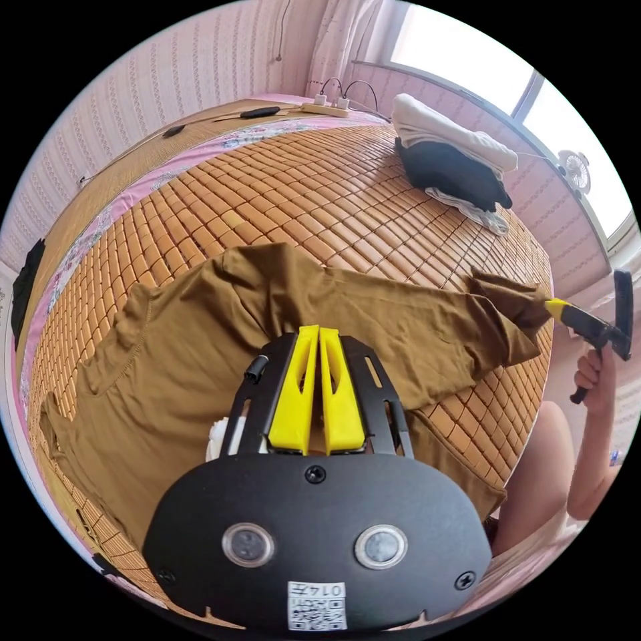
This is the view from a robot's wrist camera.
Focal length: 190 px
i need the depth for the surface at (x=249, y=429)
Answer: 6.1 centimeters
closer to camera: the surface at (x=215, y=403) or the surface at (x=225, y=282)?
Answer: the surface at (x=215, y=403)
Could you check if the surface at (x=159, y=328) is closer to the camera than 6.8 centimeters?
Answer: no
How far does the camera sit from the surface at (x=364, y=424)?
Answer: 6.6 centimeters
